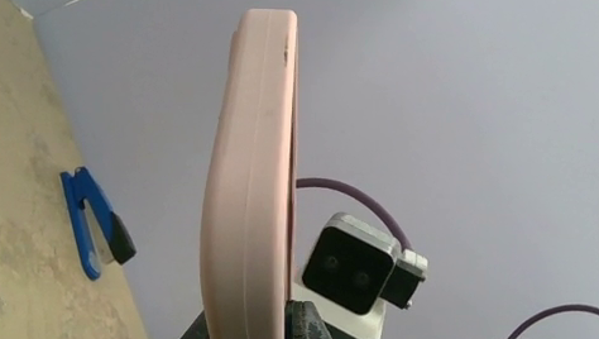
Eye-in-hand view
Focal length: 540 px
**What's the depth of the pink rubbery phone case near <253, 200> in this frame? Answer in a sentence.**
From the viewpoint of this photo, the pink rubbery phone case near <253, 200> is 81 millimetres away.

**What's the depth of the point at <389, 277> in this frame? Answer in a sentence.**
From the viewpoint of this photo, the point at <389, 277> is 279 millimetres away.

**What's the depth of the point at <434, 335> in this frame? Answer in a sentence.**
From the viewpoint of this photo, the point at <434, 335> is 789 millimetres away.

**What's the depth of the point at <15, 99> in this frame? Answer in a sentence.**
From the viewpoint of this photo, the point at <15, 99> is 667 millimetres away.

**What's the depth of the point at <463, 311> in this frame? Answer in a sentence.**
From the viewpoint of this photo, the point at <463, 311> is 795 millimetres away.

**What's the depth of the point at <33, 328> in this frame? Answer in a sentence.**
From the viewpoint of this photo, the point at <33, 328> is 478 millimetres away.

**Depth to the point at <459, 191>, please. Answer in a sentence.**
The picture puts the point at <459, 191> at a depth of 829 millimetres.

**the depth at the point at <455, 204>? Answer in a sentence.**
Seen from the camera, the point at <455, 204> lies at a depth of 826 millimetres.

